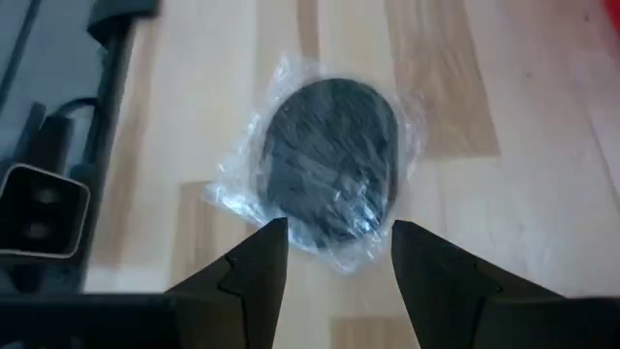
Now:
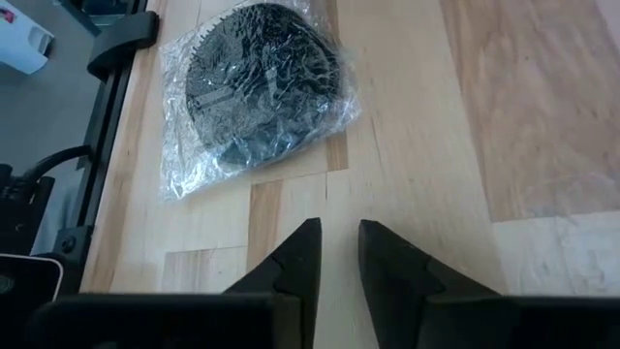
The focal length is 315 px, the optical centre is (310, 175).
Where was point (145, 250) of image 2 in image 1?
[161, 182]
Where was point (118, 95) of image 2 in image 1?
[122, 56]
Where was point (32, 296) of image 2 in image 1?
[69, 211]
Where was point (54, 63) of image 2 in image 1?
out of view
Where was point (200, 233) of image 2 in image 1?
[211, 169]
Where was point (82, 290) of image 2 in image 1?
[101, 214]
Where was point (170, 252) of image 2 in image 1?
[185, 183]
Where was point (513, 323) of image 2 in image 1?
on the gripper
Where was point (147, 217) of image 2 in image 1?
[162, 158]
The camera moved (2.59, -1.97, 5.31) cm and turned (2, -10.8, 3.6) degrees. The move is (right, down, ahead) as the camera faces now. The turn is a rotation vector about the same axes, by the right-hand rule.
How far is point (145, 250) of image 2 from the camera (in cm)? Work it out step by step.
Match in image 1: (161, 182)
Lens distortion: small
With the camera's turn undone = (161, 182) rotated by (-2, 10.8, -3.6) degrees = (229, 199)
Parallax in x = 229 - 145 = 84 px
Pixels from centre = 229 - 310 = -81 px
Depth = (focal length * move right - pixels from centre * move ahead) / parallax = (315 * 2.59 - (-81) * 5.31) / 84 = (815.85 - (-430.11)) / 84 = 1245.96 / 84 = 14.8 cm
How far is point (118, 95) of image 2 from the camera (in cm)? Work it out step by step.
Match in image 1: (122, 56)
Lens distortion: small
With the camera's turn undone = (122, 56) rotated by (-2, 10.8, -3.6) degrees = (191, 87)
Parallax in x = 191 - 118 = 73 px
Pixels from centre = 191 - 310 = -119 px
Depth = (focal length * move right - pixels from centre * move ahead) / parallax = (315 * 2.59 - (-119) * 5.31) / 73 = (815.85 - (-631.89)) / 73 = 1447.74 / 73 = 19.8 cm
